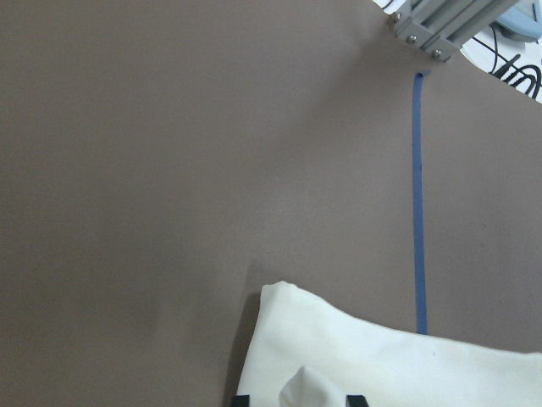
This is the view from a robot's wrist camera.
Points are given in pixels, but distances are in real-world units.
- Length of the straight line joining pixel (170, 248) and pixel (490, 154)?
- 33.2cm
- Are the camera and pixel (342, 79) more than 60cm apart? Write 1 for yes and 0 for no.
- 0
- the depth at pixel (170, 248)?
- 22.8cm
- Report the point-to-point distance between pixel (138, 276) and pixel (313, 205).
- 12.8cm
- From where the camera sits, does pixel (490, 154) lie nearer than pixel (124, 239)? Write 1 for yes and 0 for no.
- 0
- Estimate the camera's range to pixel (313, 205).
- 28.1cm
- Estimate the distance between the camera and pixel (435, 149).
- 35.9cm
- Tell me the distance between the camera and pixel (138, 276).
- 21.6cm
